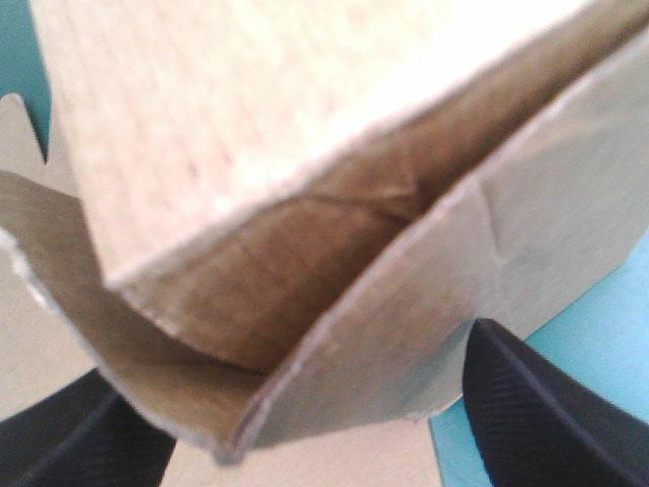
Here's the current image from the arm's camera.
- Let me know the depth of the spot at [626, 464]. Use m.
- It's about 0.065 m away.
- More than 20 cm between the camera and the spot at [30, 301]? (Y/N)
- Y
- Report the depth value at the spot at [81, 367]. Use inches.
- Close to 12.4 in.
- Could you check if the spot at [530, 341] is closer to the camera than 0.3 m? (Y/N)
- Y
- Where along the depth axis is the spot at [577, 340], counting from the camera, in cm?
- Looks like 20.8 cm.
